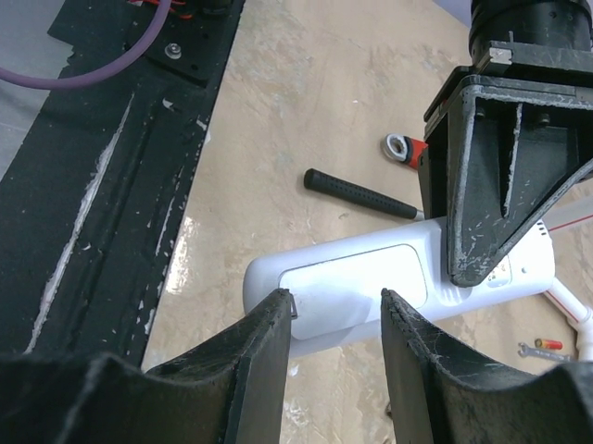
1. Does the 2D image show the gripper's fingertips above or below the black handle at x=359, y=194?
below
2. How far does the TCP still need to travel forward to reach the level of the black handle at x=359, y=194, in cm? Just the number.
20.8
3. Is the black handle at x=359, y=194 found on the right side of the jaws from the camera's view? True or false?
true
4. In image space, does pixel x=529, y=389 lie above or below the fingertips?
below
